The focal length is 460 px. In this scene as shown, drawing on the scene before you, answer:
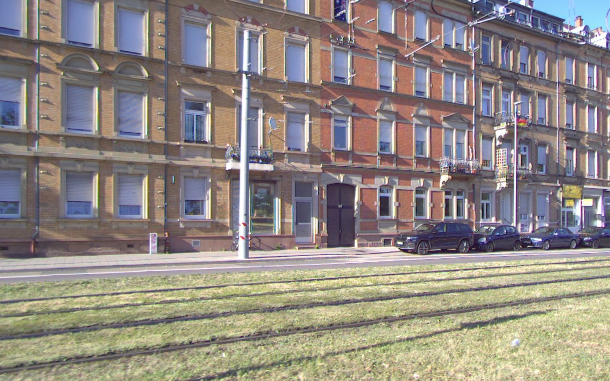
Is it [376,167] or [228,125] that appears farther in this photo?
[376,167]

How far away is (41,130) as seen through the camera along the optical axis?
19.9 m

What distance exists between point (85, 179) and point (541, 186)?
103 ft

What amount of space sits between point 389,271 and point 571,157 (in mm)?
31783

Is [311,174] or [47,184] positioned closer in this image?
[47,184]

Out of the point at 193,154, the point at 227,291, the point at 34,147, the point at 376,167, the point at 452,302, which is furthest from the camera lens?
the point at 376,167

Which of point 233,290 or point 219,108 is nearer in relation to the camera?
point 233,290

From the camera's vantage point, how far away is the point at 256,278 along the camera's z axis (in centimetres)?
1051

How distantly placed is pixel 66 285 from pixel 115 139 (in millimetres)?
12419

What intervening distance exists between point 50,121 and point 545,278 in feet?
64.7

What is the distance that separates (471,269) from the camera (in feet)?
40.5

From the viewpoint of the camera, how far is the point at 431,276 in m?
10.7

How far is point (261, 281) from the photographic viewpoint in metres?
9.90

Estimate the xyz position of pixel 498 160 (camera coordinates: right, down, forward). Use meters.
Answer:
(13.67, -2.02, 31.79)

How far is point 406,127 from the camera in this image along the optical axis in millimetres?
28909

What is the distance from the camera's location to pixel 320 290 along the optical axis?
8.48m

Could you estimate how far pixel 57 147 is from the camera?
2009 cm

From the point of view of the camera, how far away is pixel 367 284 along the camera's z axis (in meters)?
9.17

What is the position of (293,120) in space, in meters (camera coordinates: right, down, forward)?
(-0.63, -3.72, 25.59)

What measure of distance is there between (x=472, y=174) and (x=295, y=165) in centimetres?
1297

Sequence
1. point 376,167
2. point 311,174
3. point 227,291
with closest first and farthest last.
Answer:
1. point 227,291
2. point 311,174
3. point 376,167

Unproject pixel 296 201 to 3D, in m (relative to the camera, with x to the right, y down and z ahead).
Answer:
(-0.47, 0.62, 25.52)

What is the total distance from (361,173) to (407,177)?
356 centimetres
